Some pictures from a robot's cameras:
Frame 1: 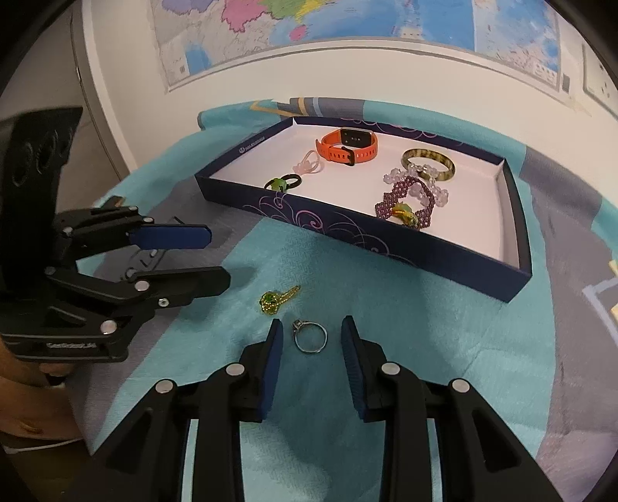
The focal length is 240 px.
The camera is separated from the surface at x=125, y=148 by 36 inches.
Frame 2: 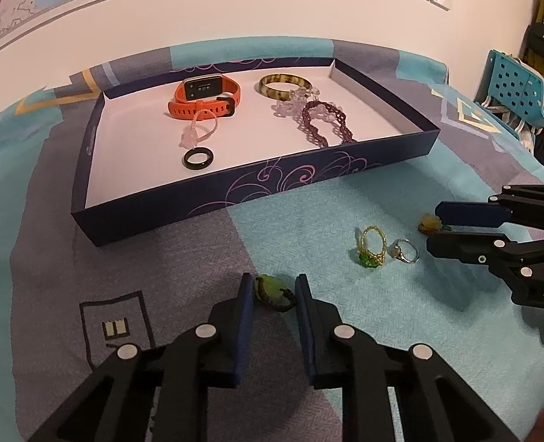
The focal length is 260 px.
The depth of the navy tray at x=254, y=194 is 6 inches.
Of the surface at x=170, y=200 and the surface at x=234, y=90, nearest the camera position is the surface at x=170, y=200.
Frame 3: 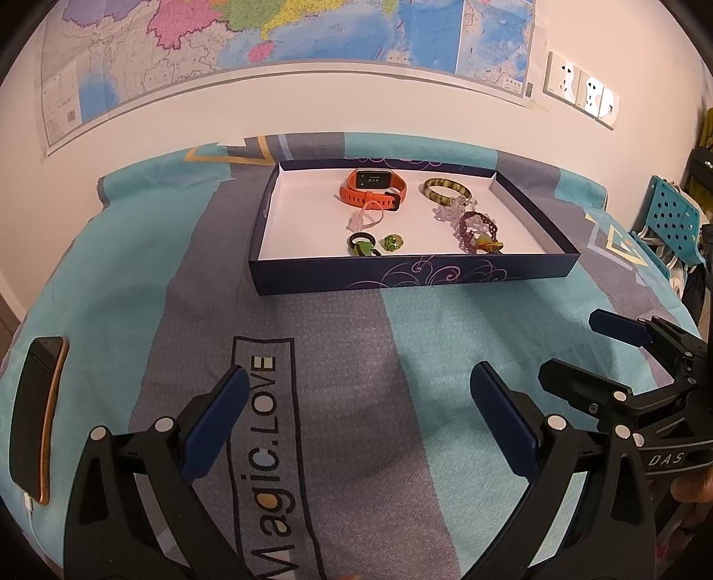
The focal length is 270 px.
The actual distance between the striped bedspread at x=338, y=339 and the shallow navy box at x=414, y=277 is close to 3 inches.
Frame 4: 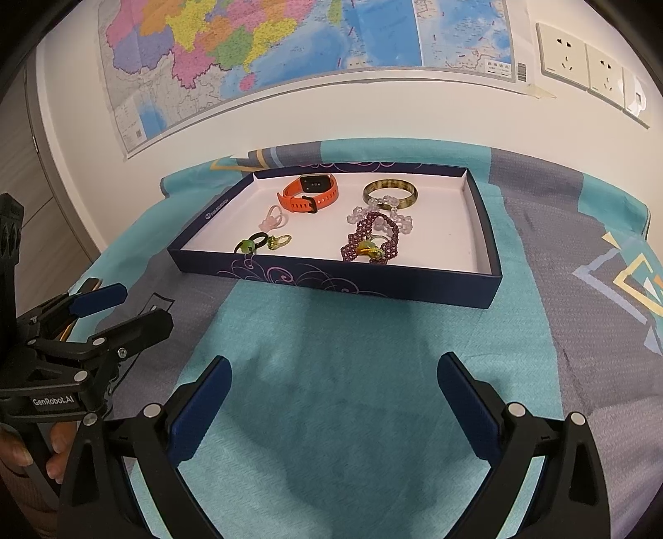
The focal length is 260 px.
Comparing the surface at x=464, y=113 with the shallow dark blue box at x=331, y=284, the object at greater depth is the surface at x=464, y=113.
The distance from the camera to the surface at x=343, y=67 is 10 inches.
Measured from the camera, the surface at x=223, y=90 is 13 inches away.
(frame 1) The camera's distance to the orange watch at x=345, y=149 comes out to 9 inches.
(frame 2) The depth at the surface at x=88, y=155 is 6 inches.
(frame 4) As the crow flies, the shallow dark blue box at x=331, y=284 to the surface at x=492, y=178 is 12 inches.
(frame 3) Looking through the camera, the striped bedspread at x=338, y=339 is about 7 inches away.
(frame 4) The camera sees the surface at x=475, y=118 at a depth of 10 inches.
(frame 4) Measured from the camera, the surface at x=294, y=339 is 6 inches away.
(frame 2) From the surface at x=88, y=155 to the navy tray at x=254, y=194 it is 5 inches.
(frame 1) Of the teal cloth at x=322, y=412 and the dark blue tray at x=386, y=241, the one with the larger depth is the dark blue tray.
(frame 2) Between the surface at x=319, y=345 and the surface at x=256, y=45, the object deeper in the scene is the surface at x=256, y=45.
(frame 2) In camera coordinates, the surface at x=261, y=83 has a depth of 10 inches.
